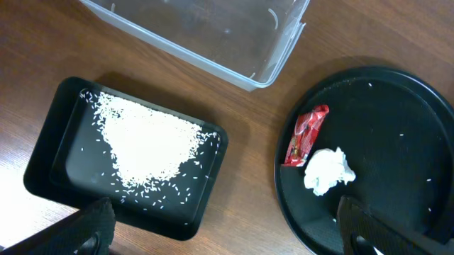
In the image, the sideways direction away from the red snack wrapper for the gripper is left.
From the camera's view, the black tray at column 64, row 179 is located, with respect to the hand, on the left.
Vertical direction in the photo, the black tray at column 64, row 179 to the red snack wrapper: up.
